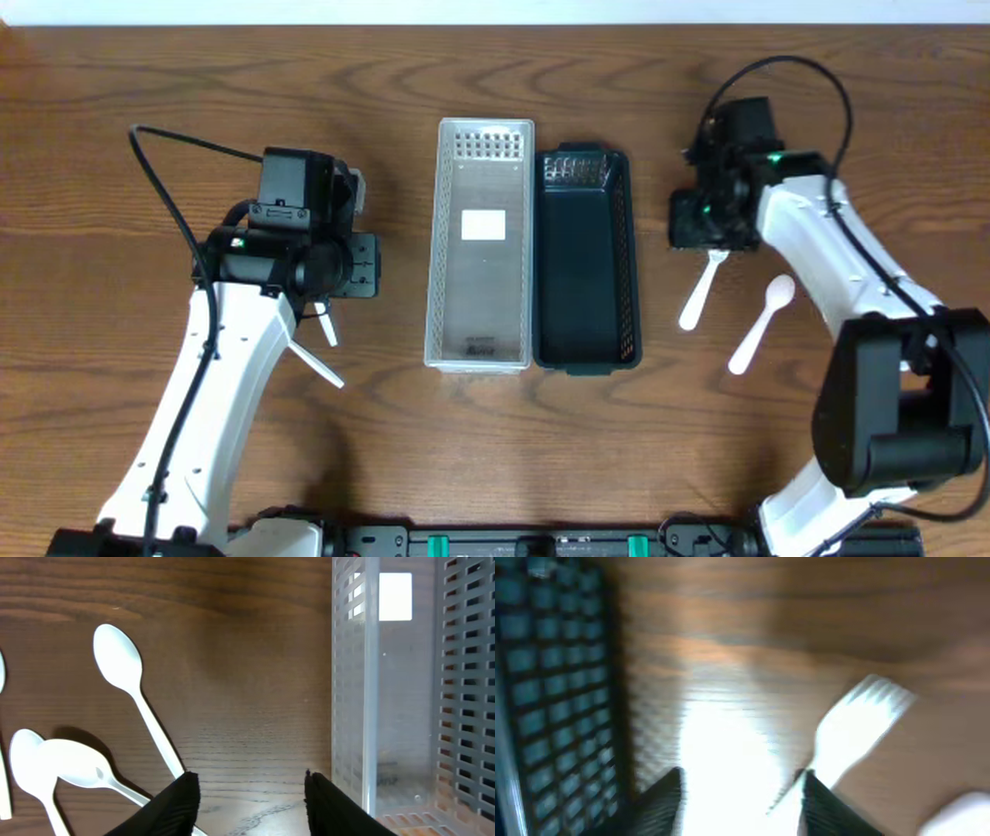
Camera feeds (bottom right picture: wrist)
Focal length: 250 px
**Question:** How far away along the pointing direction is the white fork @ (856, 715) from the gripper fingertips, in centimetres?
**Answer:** 6 cm ahead.

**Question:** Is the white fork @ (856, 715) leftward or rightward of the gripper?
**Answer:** It's right for the white fork @ (856, 715).

